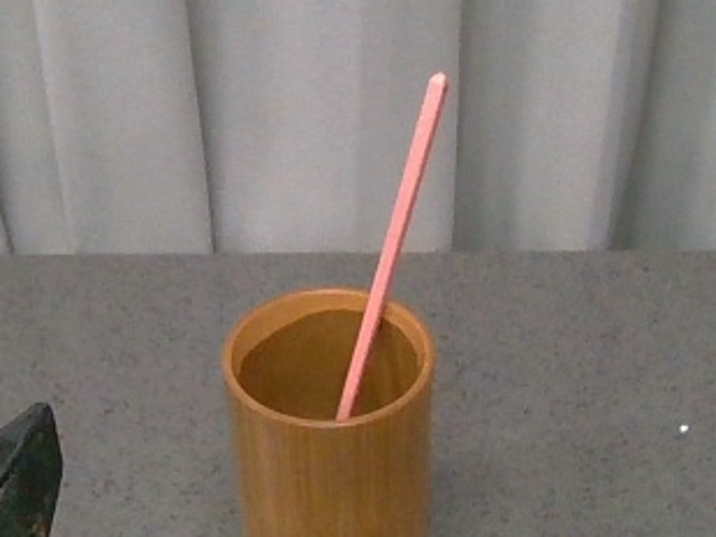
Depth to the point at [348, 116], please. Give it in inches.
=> 23.3 in
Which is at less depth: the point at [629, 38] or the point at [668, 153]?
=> the point at [629, 38]
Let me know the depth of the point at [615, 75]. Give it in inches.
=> 23.1 in
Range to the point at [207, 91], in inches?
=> 23.7 in
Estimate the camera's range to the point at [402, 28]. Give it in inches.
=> 22.0 in
